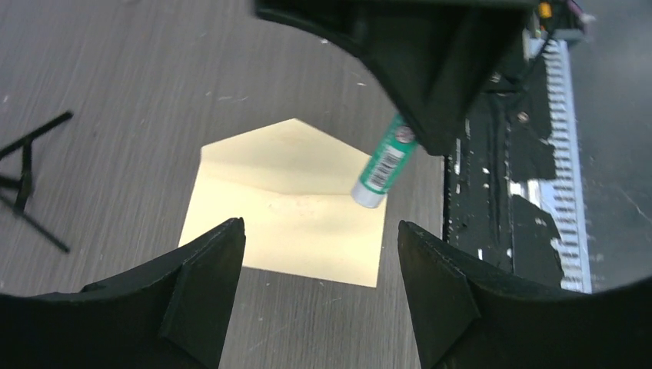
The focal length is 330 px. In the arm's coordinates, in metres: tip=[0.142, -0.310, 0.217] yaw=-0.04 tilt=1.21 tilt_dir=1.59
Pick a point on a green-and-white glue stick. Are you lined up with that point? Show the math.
Green-and-white glue stick: at (397, 146)
Going straight down, the gripper lands at: (353, 269)
Gap right in the image: about 0.037 m
Gap up in the image: about 0.044 m
Image right, in the arm's axes = (cos(yaw), sin(yaw)) = (cos(-0.04), sin(-0.04)) = (0.999, -0.040)
Image up, in the arm's axes = (-sin(yaw), cos(yaw)) = (0.040, 0.999)
Move = gap right * image right + gap up * image up = 0.037 * (0.999, -0.040) + 0.044 * (0.040, 0.999) = (0.039, 0.042) m
Goal = tip + move = (0.142, -0.310) + (0.039, 0.042) = (0.181, -0.268) m
Length of the move = sqrt(0.039^2 + 0.042^2) = 0.057 m
Lined up (within 0.02 m)? 0.057 >= 0.02, so no
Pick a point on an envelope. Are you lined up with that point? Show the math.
Envelope: at (279, 172)
Going straight down, the gripper lands at: (353, 269)
Gap right in the image: about -0.079 m
Gap up in the image: about 0.106 m
Image right, in the arm's axes = (cos(yaw), sin(yaw)) = (cos(-0.04), sin(-0.04)) = (0.999, -0.040)
Image up, in the arm's axes = (-sin(yaw), cos(yaw)) = (0.040, 0.999)
Move = gap right * image right + gap up * image up = -0.079 * (0.999, -0.040) + 0.106 * (0.040, 0.999) = (-0.075, 0.109) m
Goal = tip + move = (0.142, -0.310) + (-0.075, 0.109) = (0.067, -0.201) m
Length of the move = sqrt((-0.075)^2 + 0.109^2) = 0.132 m
Lined up (within 0.02 m)? 0.132 >= 0.02, so no
